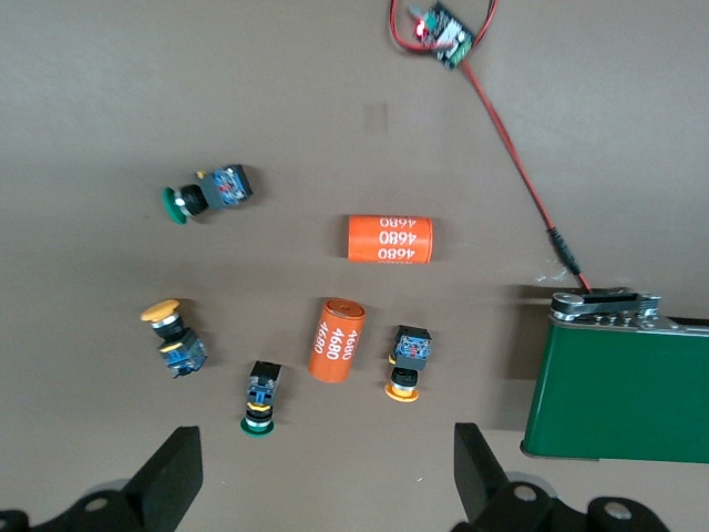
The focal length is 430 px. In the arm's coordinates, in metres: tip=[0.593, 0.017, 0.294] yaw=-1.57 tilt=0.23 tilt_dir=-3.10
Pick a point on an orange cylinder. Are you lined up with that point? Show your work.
Orange cylinder: at (340, 324)
Where the gripper would land: (344, 250)
Gap right in the picture ≈ -0.006 m
Gap up in the picture ≈ -0.076 m
Picture right, in the arm's axes = (cos(yaw), sin(yaw)) = (cos(-1.57), sin(-1.57)) = (0.001, -1.000)
Picture up, in the arm's axes = (-sin(yaw), cos(yaw)) = (1.000, 0.001)
Move = gap right × picture right + gap up × picture up = -0.006 × (0.001, -1.000) + (-0.076) × (1.000, 0.001) = (-0.076, 0.006) m
Goal = tip + move = (0.593, 0.017) + (-0.076, 0.006) = (0.517, 0.023) m
Distance to move = √((-0.076)² + 0.006²) = 0.076 m
Lined up (within 0.02 m)? 0.076 ≥ 0.02, so no
